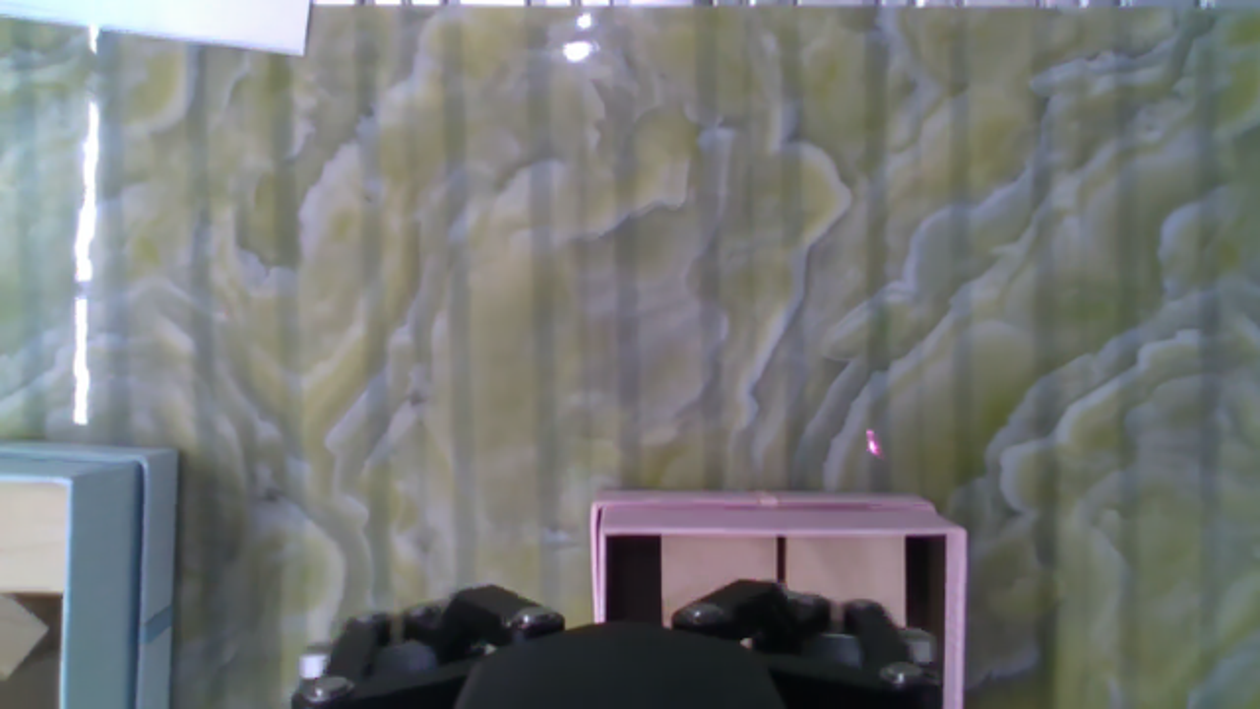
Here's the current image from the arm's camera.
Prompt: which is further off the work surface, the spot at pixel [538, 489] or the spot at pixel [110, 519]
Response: The spot at pixel [110, 519] is higher.

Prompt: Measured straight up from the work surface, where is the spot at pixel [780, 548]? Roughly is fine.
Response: Its height is 6 cm.

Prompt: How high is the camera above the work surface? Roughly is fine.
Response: It's 42 cm up.

